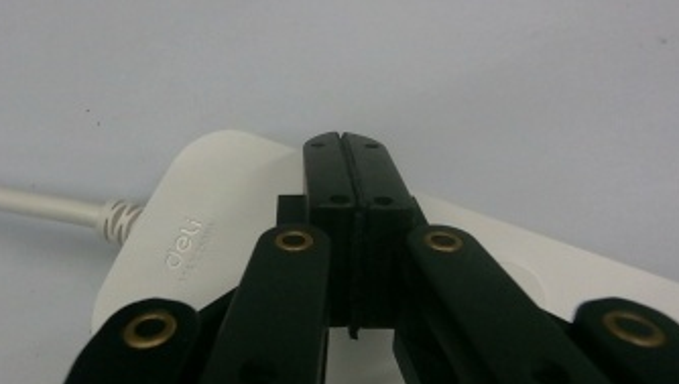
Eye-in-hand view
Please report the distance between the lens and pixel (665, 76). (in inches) 6.1 in.
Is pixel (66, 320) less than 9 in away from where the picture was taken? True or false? True.
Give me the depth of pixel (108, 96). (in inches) 6.4 in.
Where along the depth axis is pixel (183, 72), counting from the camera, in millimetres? 165 mm.
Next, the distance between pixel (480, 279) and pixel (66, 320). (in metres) 0.127 m.
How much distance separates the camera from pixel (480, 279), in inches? 2.8 in.
